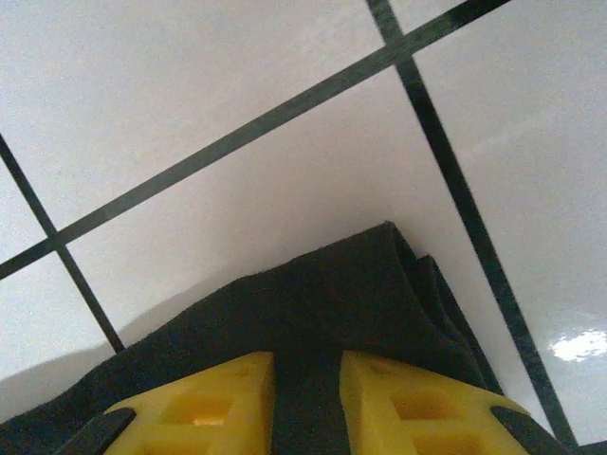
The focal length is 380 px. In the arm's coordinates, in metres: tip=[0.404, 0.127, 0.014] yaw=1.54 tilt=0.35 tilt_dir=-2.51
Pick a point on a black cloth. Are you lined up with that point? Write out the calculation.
Black cloth: pixel (361, 294)
Spot straight below the gripper: (311, 369)
Error right in the image ≈ 0.012 m
Error up in the image ≈ 0.022 m
Image right, in the arm's axes = (cos(yaw), sin(yaw)) = (cos(1.54), sin(1.54)) = (0.031, 1.000)
Image up, in the arm's axes = (-sin(yaw), cos(yaw)) = (-1.000, 0.031)
Move = error right × image right + error up × image up = 0.012 × (0.031, 1.000) + 0.022 × (-1.000, 0.031) = (-0.022, 0.013) m
New position = tip + move = (0.404, 0.127) + (-0.022, 0.013) = (0.382, 0.140) m
Length of the move = √((-0.022)² + 0.013²) = 0.026 m
Lined up (within 0.02 m)? 0.026 ≥ 0.02, so no
